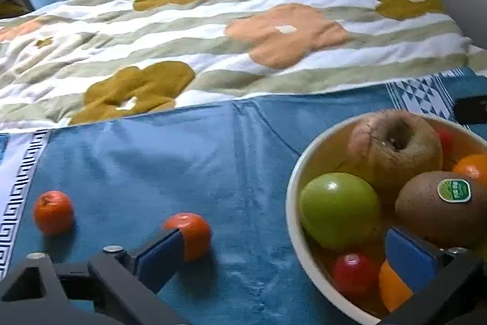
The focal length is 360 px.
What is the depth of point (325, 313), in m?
0.222
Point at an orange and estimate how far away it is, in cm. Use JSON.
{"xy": [482, 168], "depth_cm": 24.9}
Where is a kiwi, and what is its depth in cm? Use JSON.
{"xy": [458, 220], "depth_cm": 19.1}
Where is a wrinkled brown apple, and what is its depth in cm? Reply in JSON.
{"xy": [392, 146], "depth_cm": 24.4}
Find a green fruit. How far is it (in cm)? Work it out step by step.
Pixel: (339, 209)
Endpoints: (301, 221), (378, 199)
Size in pixels = sqrt((378 - 301)^2 + (221 - 199)^2) = 80 px
Physical size ≈ 5.3 cm
Distance = focal length * physical size / size in pixels = 360 * 5.3 / 80 = 23.9 cm
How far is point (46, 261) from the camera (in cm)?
8.3
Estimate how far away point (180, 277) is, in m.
0.244
